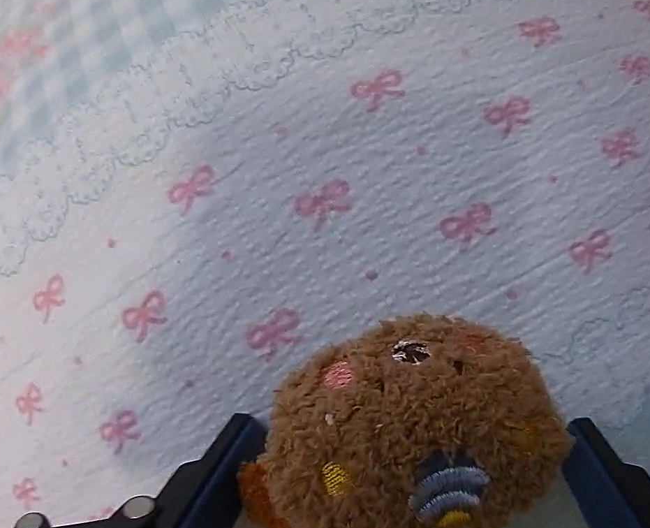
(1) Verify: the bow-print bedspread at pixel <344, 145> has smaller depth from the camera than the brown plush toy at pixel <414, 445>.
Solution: No.
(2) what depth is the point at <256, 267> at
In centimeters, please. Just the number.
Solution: 11.6
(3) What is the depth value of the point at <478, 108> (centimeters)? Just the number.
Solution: 11.5
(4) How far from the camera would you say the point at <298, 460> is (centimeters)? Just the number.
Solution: 7.5
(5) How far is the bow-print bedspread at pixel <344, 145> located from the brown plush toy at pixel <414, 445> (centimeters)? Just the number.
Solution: 8.1
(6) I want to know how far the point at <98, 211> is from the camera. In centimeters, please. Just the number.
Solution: 12.2
